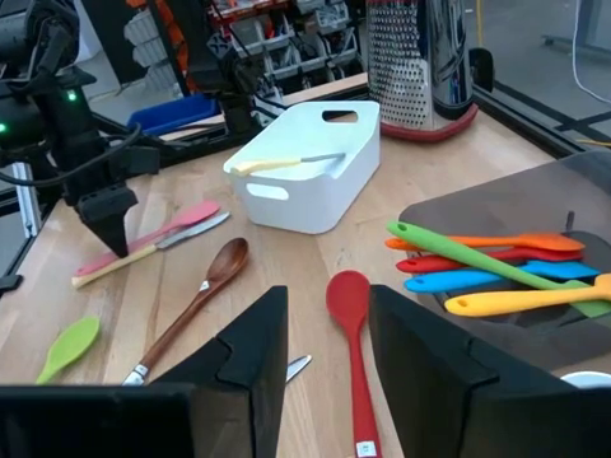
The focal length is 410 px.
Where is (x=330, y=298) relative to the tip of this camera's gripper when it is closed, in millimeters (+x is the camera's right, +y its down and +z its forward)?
(17, 46, 279)

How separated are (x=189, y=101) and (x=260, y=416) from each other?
2575mm

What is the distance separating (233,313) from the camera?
42.0cm

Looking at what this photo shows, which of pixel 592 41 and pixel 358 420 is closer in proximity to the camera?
pixel 358 420

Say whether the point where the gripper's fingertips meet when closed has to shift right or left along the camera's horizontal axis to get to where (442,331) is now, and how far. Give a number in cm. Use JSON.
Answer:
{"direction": "right", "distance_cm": 2.0}

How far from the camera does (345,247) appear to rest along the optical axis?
46.3 centimetres

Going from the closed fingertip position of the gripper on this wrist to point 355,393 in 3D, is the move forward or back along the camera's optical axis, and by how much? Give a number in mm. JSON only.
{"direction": "forward", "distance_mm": 205}

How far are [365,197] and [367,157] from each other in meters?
0.052

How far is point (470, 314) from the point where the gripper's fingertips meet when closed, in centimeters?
17.8

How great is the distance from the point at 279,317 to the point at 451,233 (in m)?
0.323

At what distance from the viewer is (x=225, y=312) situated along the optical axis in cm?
42.4

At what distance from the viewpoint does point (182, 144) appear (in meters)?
0.725

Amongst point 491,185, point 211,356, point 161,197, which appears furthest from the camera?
point 161,197

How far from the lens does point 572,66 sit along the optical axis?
2691 mm

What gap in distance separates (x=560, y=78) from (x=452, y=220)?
282.1 centimetres

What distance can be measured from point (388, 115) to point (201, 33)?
0.305 metres

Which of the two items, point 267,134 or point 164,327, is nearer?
point 164,327

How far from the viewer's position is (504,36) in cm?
340.6

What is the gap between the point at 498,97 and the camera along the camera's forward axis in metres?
0.624

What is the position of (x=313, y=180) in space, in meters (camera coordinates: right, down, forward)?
(0.008, -0.052, 0.436)

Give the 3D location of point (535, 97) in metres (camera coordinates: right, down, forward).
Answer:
(1.354, -0.778, 2.484)

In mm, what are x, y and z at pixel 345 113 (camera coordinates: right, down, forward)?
(59, -173, 625)

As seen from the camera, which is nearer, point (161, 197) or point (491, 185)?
point (491, 185)

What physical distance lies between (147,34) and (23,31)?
2502 millimetres

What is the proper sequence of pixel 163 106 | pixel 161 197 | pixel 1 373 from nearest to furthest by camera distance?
pixel 1 373 → pixel 161 197 → pixel 163 106

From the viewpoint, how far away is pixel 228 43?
0.650 meters

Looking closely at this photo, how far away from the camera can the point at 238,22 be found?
2127mm
